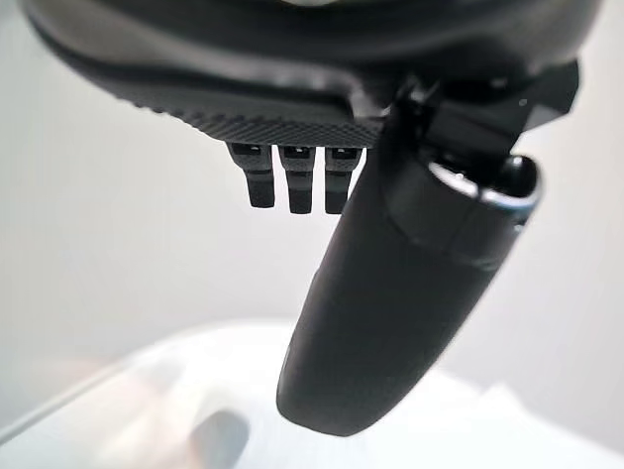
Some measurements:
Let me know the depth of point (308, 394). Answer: Around 9.3 cm
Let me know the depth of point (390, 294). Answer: Around 6.6 cm
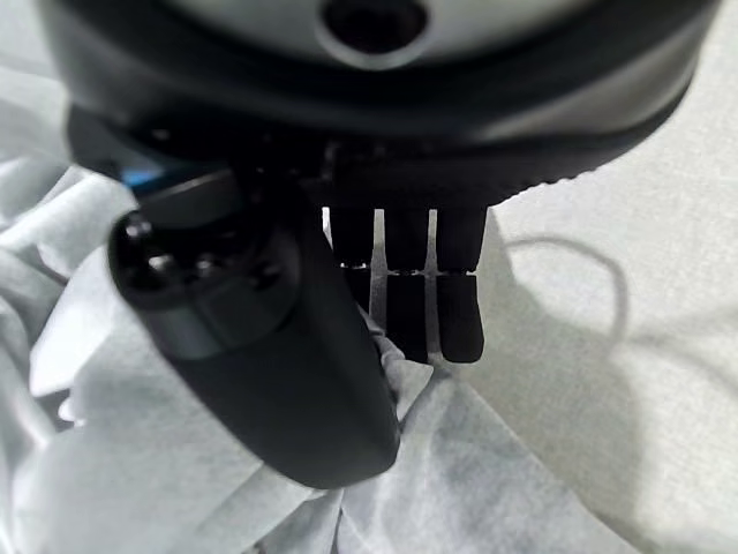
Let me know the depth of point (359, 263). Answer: Around 14.6 cm
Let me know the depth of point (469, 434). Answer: Around 11.6 cm
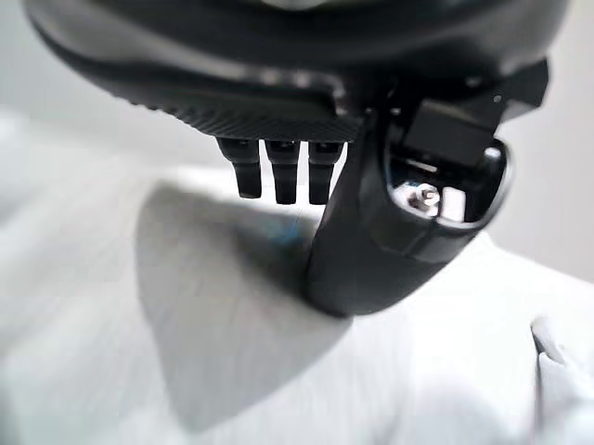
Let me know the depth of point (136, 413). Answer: Around 8.9 cm
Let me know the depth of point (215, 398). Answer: Around 9.9 cm
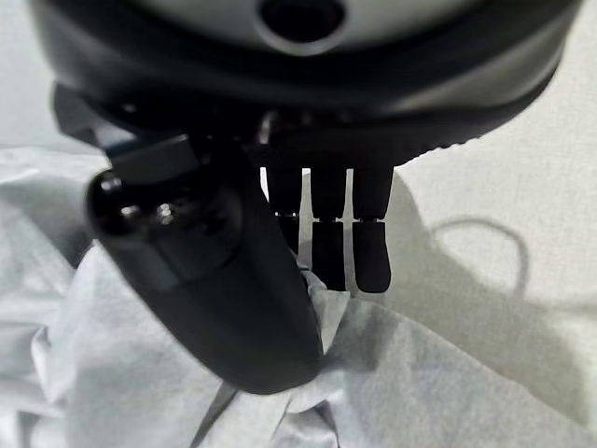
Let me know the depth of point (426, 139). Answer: Around 7.0 cm
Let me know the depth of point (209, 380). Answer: Around 11.4 cm
